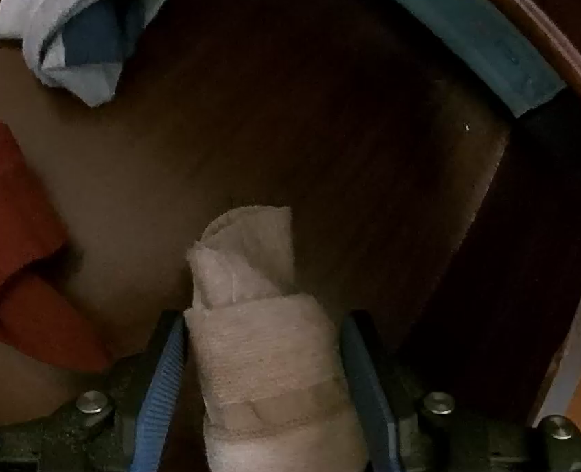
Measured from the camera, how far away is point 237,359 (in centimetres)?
10.1

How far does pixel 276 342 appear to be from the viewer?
0.340ft

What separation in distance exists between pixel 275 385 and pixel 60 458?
0.182ft

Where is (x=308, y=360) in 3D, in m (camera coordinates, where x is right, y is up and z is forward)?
(0.005, -0.031, 0.103)

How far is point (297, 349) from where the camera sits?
0.340ft

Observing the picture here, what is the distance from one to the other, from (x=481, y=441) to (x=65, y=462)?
0.230 ft

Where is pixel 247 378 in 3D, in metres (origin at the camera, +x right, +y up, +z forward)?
(-0.010, -0.035, 0.099)

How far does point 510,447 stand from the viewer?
0.066 m

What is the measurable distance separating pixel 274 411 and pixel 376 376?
2.8 centimetres

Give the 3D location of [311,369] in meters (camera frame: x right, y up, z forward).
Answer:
(0.005, -0.033, 0.102)

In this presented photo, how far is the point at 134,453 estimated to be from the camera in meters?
0.063

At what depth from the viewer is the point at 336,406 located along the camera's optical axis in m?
0.100

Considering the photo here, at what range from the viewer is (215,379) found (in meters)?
0.099

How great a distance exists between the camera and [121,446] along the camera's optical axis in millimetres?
63

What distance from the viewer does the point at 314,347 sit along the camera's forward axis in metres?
0.105
